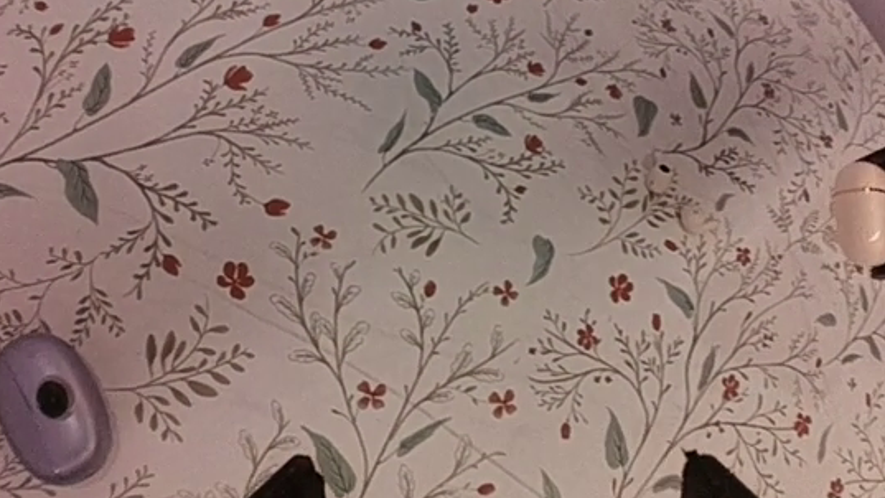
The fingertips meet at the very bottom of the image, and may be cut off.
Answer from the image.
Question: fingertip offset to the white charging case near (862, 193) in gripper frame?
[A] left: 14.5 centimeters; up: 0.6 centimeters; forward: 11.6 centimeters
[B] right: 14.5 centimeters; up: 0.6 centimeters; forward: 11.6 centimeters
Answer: B

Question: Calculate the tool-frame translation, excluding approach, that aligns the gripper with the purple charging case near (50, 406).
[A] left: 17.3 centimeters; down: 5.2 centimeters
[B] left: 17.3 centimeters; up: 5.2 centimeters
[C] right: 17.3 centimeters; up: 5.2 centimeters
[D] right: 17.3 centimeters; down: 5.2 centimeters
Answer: A

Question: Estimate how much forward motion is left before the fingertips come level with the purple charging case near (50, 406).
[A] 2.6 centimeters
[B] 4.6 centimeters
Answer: B

